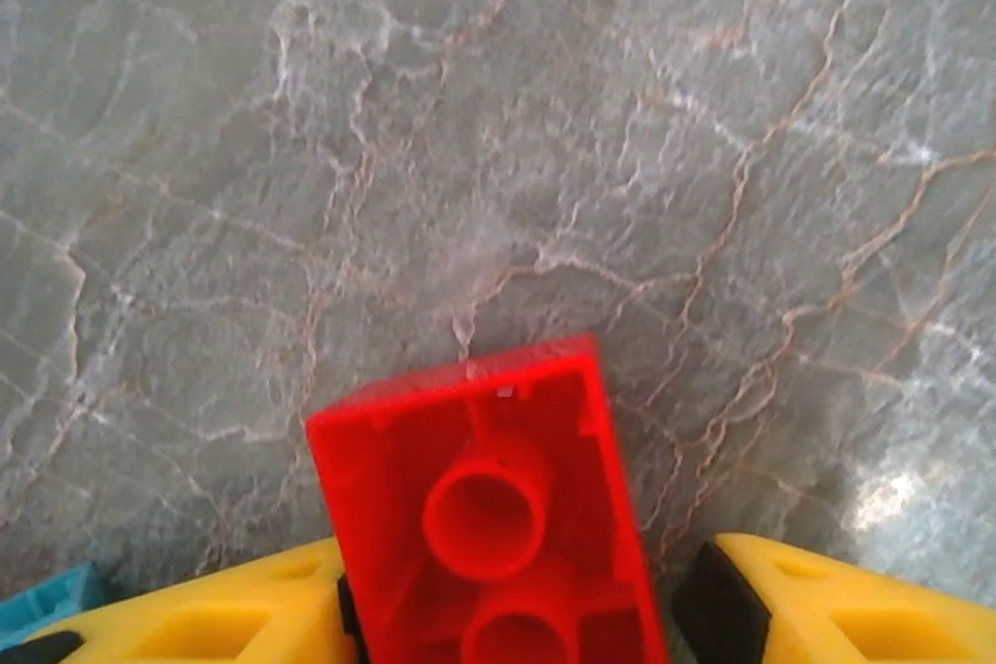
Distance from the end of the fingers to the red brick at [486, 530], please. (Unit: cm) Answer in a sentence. The distance from the fingertips to the red brick at [486, 530] is 2.1cm.
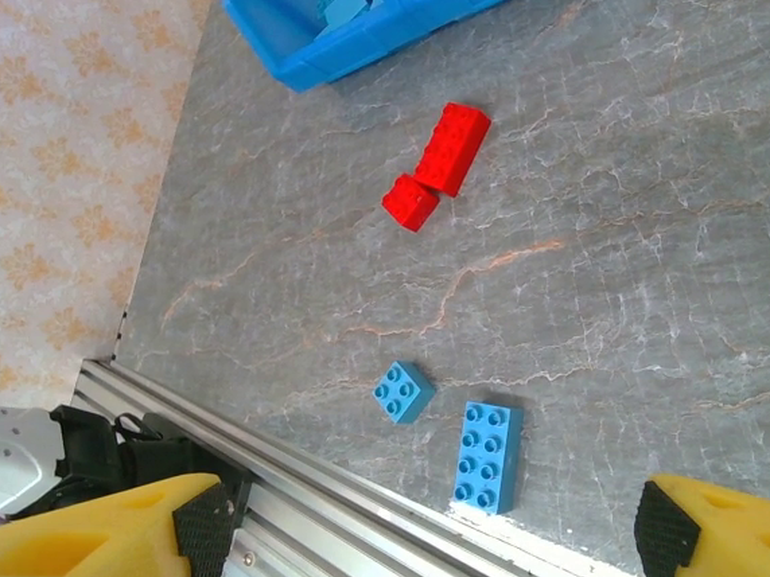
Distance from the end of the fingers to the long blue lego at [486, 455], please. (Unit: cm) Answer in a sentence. The distance from the fingertips to the long blue lego at [486, 455] is 23.7cm.
